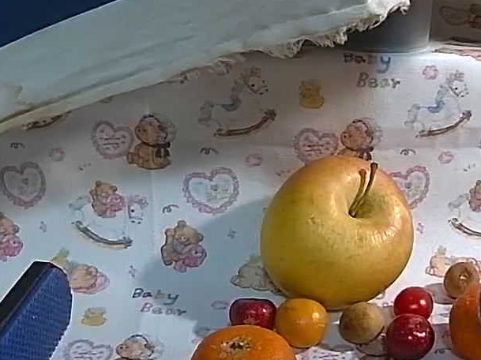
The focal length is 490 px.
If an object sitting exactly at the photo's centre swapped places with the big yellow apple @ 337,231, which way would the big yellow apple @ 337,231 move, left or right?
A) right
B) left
B)
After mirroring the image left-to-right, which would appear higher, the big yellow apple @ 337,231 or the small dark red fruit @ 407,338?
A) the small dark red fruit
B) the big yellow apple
B)
